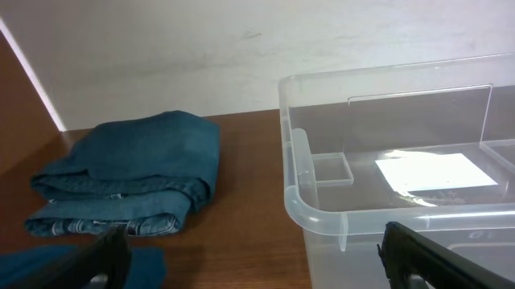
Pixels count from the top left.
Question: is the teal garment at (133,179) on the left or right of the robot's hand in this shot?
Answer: left

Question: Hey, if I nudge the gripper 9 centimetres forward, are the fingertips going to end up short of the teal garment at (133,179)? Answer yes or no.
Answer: Yes.

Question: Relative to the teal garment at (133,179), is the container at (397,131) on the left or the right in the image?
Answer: right

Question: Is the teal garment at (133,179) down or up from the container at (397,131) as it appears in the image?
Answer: down

